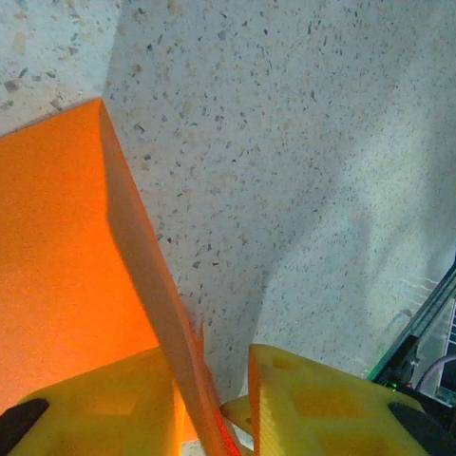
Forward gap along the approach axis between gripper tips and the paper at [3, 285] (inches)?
It's 0.8 in.

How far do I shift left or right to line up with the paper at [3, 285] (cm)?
It comes to 6.4 cm to the left.

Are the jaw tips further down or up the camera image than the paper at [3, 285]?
The jaw tips are further down in the camera image.

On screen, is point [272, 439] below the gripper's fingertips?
Yes.

